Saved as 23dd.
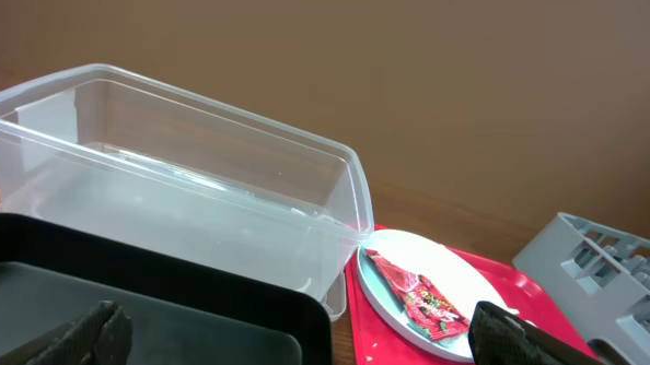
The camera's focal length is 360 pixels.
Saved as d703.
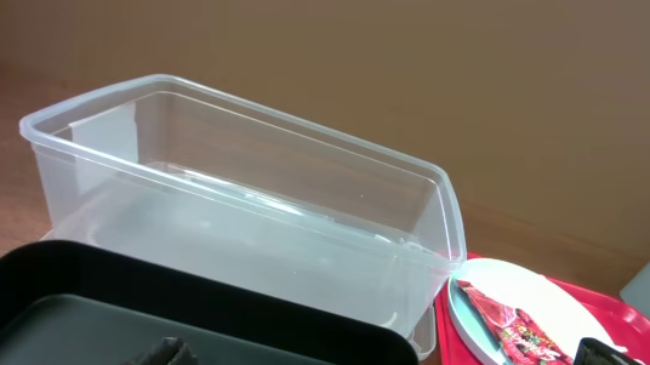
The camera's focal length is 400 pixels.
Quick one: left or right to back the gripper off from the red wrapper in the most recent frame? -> Left.
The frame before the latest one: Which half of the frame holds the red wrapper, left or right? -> Right.
